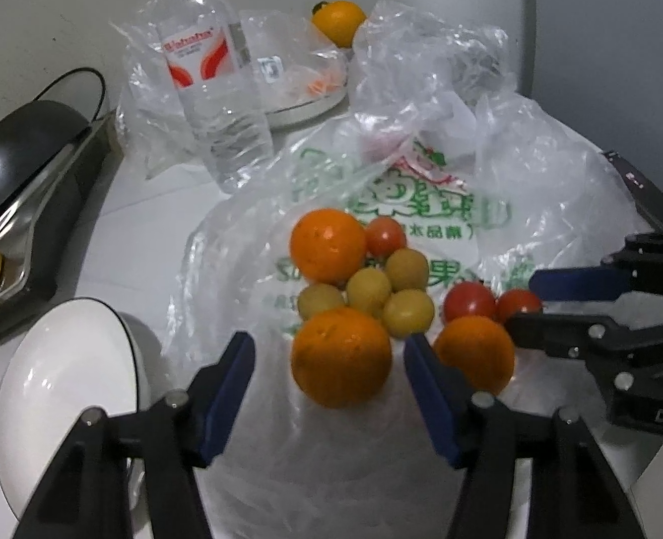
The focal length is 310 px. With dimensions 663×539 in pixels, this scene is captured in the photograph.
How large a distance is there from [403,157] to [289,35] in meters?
0.22

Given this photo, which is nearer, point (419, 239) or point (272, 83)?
point (419, 239)

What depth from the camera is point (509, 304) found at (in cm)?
13.3

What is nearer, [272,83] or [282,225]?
[282,225]

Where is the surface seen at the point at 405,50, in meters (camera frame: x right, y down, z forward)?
(0.058, -0.168, 0.190)

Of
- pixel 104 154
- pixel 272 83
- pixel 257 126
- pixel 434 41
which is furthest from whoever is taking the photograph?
pixel 104 154

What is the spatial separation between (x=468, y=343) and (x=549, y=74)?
1.942ft

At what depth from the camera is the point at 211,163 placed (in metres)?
0.24

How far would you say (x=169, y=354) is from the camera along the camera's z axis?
162mm

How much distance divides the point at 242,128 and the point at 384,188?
4.96 inches

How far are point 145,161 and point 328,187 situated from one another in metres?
0.27

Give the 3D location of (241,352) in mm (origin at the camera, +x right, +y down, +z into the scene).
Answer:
(-31, 29, 102)

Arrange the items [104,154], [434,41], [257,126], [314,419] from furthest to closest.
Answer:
[104,154]
[257,126]
[434,41]
[314,419]

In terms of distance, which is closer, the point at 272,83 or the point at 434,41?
the point at 434,41

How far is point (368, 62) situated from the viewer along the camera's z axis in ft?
0.66

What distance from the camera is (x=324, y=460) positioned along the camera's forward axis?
12.0cm

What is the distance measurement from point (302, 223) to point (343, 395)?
0.304 ft

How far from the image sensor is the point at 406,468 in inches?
4.43

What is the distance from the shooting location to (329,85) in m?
0.31

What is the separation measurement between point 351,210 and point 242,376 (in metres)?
0.16

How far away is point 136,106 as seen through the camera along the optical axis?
25.4cm

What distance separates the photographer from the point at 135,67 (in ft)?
0.78

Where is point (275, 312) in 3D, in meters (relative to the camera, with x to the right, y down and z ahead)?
(-0.032, 0.025, 0.175)
